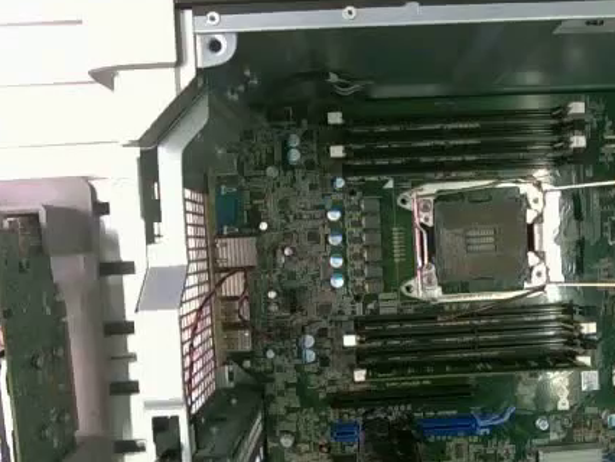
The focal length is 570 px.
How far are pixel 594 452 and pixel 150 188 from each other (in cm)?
31.1

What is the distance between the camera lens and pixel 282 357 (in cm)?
35.9

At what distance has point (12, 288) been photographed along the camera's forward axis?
0.311 meters

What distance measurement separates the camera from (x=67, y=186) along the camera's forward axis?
38.6cm

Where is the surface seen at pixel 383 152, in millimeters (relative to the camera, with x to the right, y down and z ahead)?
(48, -49, 354)

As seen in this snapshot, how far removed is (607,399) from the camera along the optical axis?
0.344 meters

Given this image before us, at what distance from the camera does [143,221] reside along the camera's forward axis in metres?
0.228

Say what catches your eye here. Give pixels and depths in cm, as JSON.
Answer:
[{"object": "gpu", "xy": [36, 345], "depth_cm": 32.8}]

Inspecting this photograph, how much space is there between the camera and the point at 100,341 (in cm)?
38.2

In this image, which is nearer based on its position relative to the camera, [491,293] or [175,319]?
[175,319]

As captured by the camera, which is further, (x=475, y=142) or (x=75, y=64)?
(x=75, y=64)

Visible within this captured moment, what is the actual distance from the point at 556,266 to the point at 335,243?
13.7 cm

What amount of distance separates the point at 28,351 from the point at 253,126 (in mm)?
181

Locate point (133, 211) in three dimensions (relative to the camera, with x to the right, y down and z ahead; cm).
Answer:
(-6.7, -0.7, 22.9)

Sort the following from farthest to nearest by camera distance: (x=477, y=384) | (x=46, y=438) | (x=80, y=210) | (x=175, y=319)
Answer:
1. (x=80, y=210)
2. (x=477, y=384)
3. (x=46, y=438)
4. (x=175, y=319)

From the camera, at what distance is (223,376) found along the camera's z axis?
330 millimetres

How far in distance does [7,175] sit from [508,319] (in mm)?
338

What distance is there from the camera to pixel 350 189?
0.357 m
